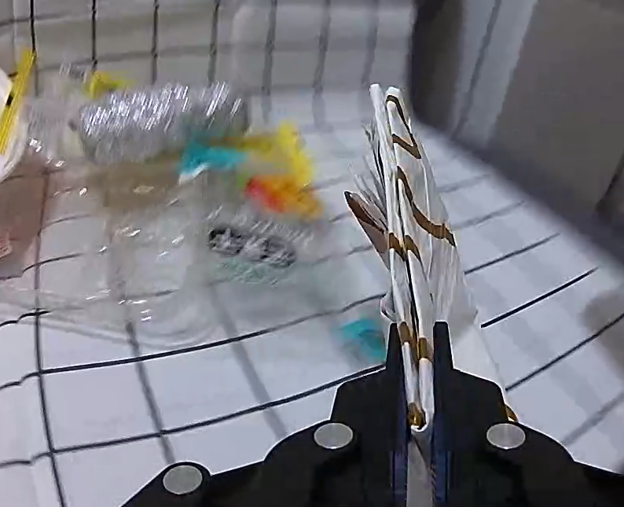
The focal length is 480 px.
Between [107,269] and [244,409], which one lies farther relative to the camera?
[107,269]

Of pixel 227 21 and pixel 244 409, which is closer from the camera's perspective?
pixel 244 409

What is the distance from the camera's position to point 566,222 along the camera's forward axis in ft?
1.05

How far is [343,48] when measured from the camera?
384 mm

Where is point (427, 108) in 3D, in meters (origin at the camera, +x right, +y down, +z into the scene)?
(0.152, -0.195, 0.620)

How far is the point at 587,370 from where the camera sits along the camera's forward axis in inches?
8.62

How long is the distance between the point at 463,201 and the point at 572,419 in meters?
0.18

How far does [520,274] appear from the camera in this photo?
0.904ft

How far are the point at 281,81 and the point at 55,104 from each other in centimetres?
19.5

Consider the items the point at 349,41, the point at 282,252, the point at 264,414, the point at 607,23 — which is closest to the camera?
the point at 264,414

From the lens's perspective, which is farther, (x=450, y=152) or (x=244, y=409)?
(x=450, y=152)

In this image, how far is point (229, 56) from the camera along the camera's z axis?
0.35 m

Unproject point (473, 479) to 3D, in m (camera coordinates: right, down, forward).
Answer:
(0.024, 0.037, 0.069)

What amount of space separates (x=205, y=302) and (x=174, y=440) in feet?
0.26

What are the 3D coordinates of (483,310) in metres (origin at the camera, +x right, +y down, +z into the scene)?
(0.092, 0.032, 0.251)

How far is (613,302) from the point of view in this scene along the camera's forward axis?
256 millimetres

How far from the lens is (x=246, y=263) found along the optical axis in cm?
21.5

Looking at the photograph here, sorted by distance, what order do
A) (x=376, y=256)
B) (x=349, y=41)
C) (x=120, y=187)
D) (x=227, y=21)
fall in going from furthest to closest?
1. (x=349, y=41)
2. (x=227, y=21)
3. (x=120, y=187)
4. (x=376, y=256)

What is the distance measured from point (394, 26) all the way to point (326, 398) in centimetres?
32.8

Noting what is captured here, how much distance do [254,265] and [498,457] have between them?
15.9cm

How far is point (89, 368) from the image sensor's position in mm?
193

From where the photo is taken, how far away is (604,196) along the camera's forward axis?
0.96 m

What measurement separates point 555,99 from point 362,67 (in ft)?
1.03
